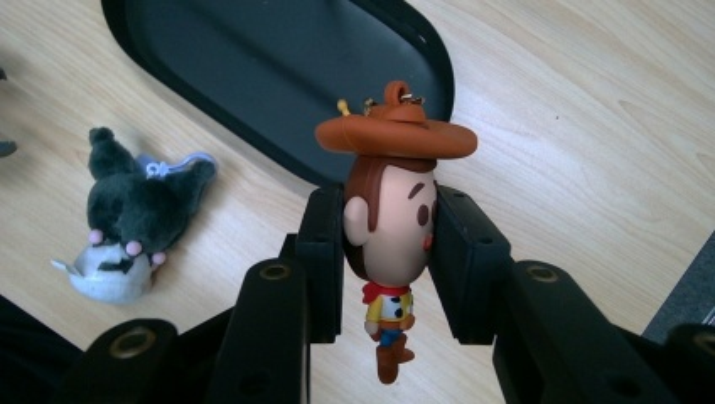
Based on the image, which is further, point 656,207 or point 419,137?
point 656,207

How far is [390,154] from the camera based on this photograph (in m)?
0.088

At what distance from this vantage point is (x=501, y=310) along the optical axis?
2.91 inches

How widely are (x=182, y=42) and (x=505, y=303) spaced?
1.078 feet

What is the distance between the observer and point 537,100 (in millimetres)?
299

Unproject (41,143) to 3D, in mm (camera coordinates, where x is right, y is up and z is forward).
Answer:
(-270, 50, 312)

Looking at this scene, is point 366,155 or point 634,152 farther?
point 634,152

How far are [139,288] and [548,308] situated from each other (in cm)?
29.7

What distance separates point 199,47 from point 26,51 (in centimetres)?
15.1

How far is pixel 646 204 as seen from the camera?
0.978 ft

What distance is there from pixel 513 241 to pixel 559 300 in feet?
0.833

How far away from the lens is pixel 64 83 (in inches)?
12.23

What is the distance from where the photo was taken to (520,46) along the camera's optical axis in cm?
29.9

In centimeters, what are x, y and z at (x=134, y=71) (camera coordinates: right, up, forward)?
(-18.9, 11.1, 30.8)

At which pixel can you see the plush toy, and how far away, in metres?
(135, 221), 0.262 metres

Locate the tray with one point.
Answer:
[279,76]

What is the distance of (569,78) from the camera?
0.298 meters

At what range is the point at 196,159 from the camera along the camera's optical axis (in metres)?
0.305
